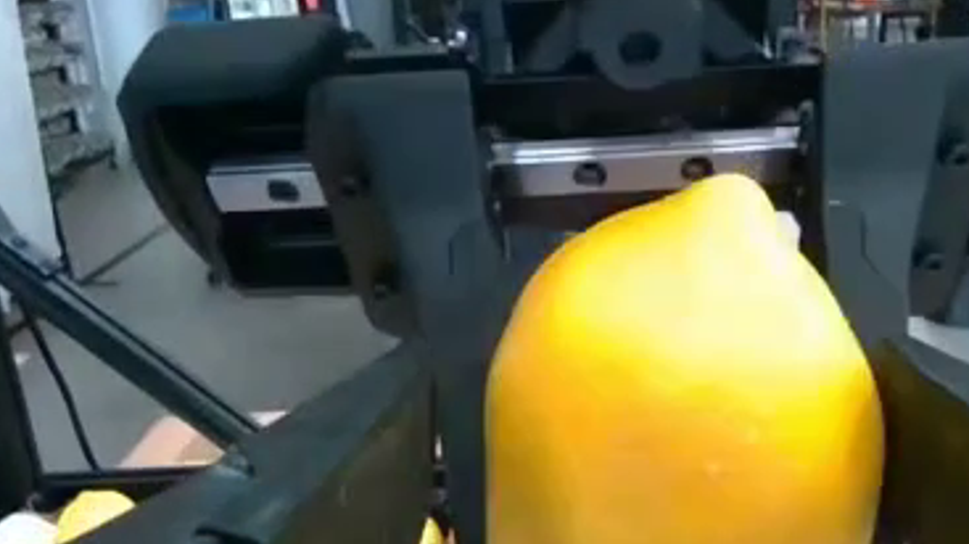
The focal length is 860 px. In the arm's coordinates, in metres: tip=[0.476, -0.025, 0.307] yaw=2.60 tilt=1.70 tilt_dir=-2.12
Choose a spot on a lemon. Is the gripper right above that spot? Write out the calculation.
Lemon: at (685, 439)
Spot straight below the gripper: (643, 384)
Gap right in the picture ≈ 0.003 m
Gap up in the picture ≈ -0.012 m
Picture right, in the arm's axes = (cos(yaw), sin(yaw)) = (cos(2.60), sin(2.60)) = (-0.857, 0.516)
Picture up, in the arm's axes = (-sin(yaw), cos(yaw)) = (-0.516, -0.857)
Move = gap right · picture right + gap up · picture up = 0.003 · (-0.857, 0.516) + (-0.012) · (-0.516, -0.857) = (0.004, 0.012) m
New position = tip + move = (0.476, -0.025) + (0.004, 0.012) = (0.480, -0.013) m
Length of the move = √(0.004² + 0.012²) = 0.013 m
Lined up (within 0.02 m)? 0.013 < 0.02, so yes
